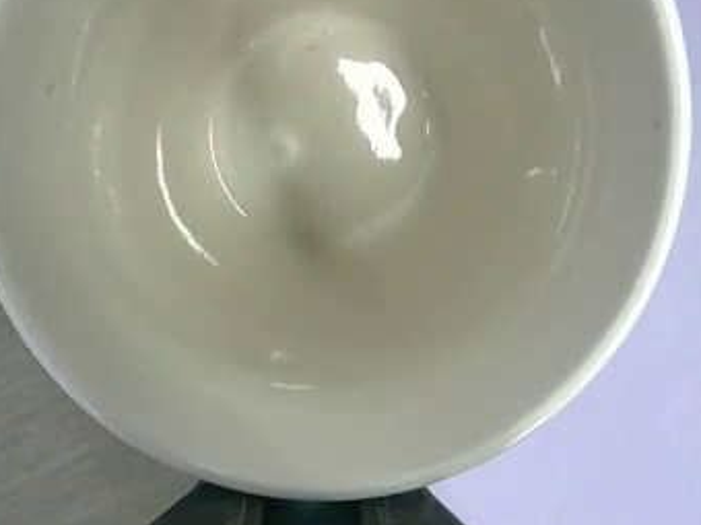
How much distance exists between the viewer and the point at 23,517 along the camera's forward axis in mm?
220

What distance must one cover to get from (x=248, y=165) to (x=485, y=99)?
42mm

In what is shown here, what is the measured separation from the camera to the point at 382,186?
14.9 cm

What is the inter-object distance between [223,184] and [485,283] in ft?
0.164

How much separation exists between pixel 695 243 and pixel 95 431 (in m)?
0.175

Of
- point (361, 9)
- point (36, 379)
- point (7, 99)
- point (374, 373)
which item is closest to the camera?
point (7, 99)

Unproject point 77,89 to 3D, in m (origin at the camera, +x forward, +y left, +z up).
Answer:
(0.104, 0.035, 0.022)

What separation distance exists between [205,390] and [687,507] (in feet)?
0.585

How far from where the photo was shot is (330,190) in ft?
0.488

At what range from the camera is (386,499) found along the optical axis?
0.103 m

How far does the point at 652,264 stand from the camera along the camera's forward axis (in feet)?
0.303

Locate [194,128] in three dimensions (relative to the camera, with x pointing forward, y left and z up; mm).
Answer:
(133, 25, 21)

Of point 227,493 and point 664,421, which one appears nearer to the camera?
point 227,493

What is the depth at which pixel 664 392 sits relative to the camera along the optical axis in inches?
8.97

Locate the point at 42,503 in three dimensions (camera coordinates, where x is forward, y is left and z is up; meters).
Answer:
(0.220, 0.088, -0.068)

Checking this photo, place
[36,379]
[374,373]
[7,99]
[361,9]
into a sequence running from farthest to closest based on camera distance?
[36,379]
[361,9]
[374,373]
[7,99]

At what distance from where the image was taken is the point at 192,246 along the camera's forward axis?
125mm

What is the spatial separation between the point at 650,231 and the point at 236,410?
0.055 metres

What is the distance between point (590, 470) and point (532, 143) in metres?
0.138

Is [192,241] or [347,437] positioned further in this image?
[192,241]

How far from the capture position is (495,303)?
112 millimetres

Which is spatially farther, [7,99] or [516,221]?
[516,221]

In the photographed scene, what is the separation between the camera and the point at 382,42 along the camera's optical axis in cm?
14.3
